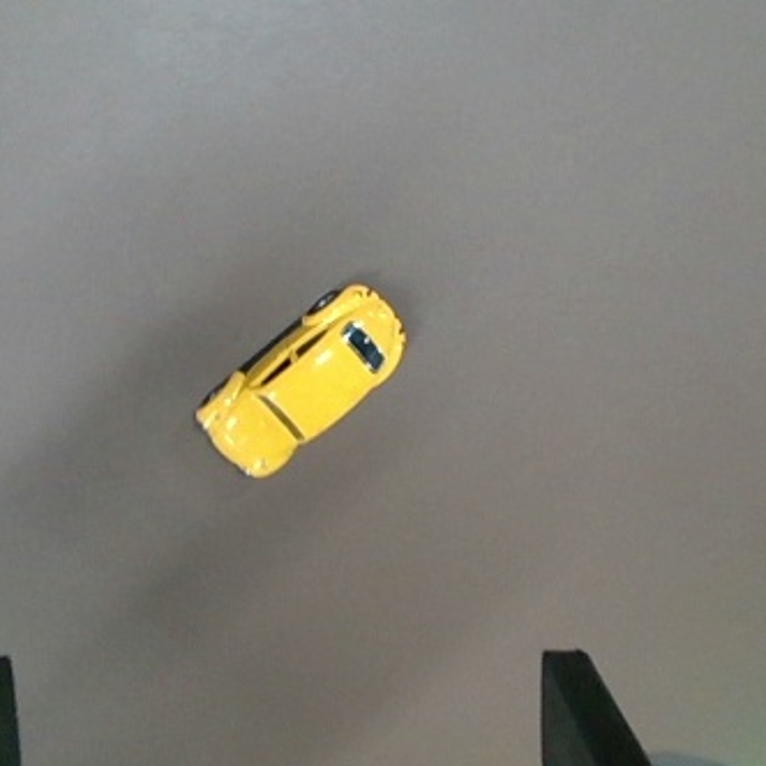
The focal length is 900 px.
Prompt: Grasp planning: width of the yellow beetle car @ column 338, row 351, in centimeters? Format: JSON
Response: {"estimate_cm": 4.9}

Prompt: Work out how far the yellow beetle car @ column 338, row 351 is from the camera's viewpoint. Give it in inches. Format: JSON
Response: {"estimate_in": 16.4}

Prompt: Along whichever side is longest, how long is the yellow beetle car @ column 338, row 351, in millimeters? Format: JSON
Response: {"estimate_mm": 106}

